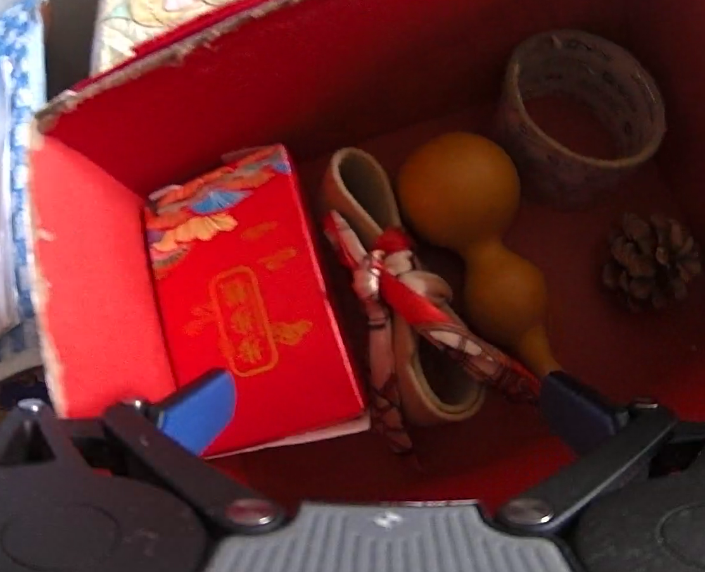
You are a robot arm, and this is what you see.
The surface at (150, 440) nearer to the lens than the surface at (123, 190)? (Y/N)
Y
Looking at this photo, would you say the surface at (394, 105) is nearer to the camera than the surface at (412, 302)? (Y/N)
N
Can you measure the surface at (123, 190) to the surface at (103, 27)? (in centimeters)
22.8 centimeters
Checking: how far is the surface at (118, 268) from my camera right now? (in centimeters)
19.1 centimeters
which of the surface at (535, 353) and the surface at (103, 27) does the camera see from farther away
The surface at (103, 27)
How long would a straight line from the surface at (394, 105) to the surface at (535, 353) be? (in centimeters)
14.3 centimeters
